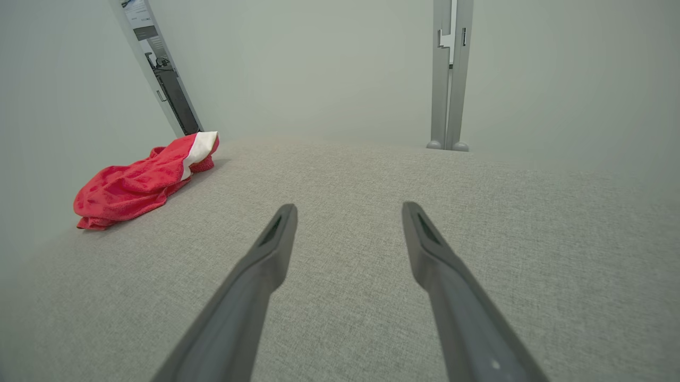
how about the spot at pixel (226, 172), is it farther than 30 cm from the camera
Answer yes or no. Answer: Yes.
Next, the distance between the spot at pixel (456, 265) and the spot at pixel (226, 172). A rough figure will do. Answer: I'd say 43 cm.
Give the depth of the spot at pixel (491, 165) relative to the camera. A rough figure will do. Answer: That's 33 cm.
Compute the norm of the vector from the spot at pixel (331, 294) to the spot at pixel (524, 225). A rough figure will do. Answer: That's roughly 18 cm.
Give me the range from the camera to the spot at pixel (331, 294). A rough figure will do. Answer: Roughly 21 cm from the viewpoint.
